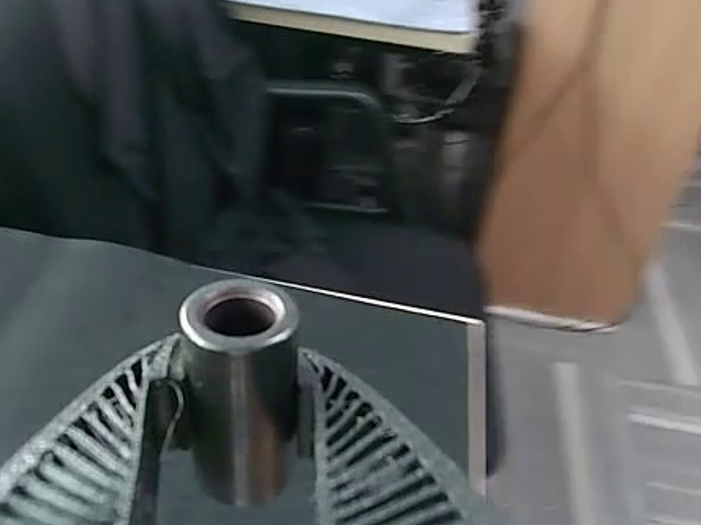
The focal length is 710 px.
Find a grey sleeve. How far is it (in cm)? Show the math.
Location: (236, 396)
Opposite edges: (182, 391), (299, 391)
Apparent size = 299 - 182 = 117 px
True size ≈ 2.0 cm
Depth = focal length · true size / apparent size = 710 · 2.0 / 117 = 12.1 cm
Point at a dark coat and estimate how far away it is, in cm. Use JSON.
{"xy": [92, 81], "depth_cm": 77.5}
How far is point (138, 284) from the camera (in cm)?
48.6
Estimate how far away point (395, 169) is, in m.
1.182
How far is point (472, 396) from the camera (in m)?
0.426
